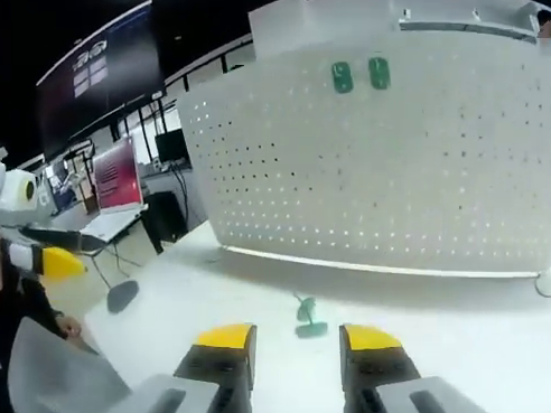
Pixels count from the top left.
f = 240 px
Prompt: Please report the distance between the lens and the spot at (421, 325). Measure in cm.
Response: I'd say 24.2 centimeters.

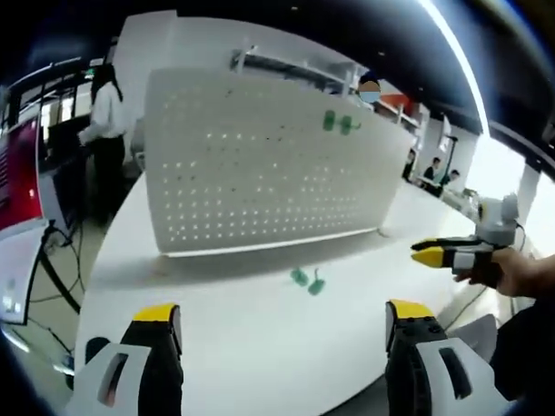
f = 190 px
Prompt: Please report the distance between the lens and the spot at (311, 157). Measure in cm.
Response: I'd say 38.9 centimeters.

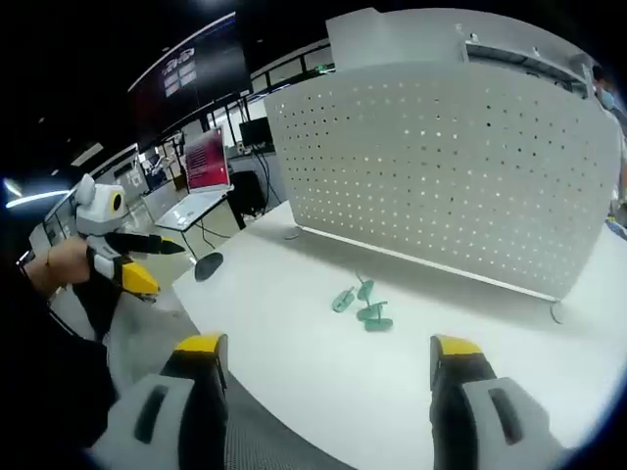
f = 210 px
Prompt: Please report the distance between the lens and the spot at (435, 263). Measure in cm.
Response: I'd say 37.6 centimeters.

